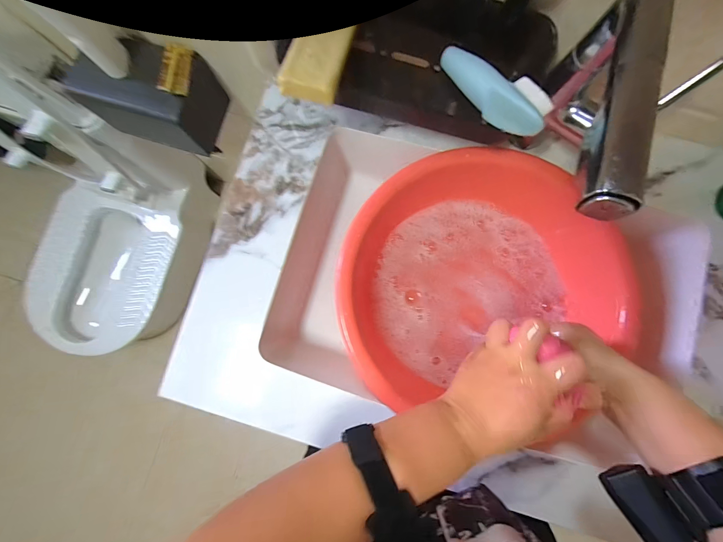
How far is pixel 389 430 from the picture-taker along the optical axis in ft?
0.812

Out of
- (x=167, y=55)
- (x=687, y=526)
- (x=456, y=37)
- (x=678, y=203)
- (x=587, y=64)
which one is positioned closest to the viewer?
(x=687, y=526)

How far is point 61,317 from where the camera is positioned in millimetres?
1002

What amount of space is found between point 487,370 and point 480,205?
0.288 metres

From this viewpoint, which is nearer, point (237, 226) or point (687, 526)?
point (687, 526)

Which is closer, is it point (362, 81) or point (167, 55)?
point (362, 81)

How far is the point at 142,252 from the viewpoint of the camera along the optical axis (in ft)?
3.290

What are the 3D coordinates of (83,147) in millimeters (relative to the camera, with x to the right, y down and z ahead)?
(-618, -274, 698)

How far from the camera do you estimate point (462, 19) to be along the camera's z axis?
1.125 feet

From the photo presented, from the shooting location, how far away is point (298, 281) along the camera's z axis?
0.491 m

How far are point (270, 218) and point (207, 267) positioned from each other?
99 mm

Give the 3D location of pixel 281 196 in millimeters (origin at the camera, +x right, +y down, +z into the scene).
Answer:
(-104, -97, 407)

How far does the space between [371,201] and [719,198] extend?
1.432 ft

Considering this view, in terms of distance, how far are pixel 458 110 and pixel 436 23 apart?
0.322 ft

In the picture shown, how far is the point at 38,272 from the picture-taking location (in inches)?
37.68

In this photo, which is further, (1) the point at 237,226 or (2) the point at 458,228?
(2) the point at 458,228

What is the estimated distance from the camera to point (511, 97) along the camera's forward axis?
0.979ft

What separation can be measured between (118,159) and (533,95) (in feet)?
3.018

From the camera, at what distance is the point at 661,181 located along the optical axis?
401 millimetres

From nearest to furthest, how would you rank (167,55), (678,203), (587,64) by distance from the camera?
(587,64) < (678,203) < (167,55)

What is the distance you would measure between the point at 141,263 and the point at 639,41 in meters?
1.183

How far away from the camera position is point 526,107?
295 millimetres

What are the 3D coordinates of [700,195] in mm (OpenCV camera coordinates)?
(429, -95, 396)
